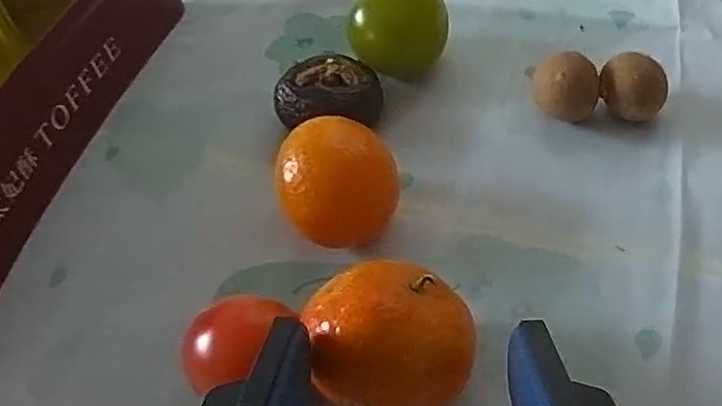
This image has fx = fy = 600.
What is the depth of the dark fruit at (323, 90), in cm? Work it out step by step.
Real span ≈ 3.6 cm
Endpoints: (273, 92), (382, 88)
Span in pixels = √((382 − 273)² + (92 − 88)²) = 109 px
Distance = focal length × real span ÷ span in pixels = 600 × 3.6 ÷ 109 = 19.8 cm
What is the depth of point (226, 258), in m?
0.18
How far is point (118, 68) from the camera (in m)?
0.24
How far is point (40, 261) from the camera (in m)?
0.19
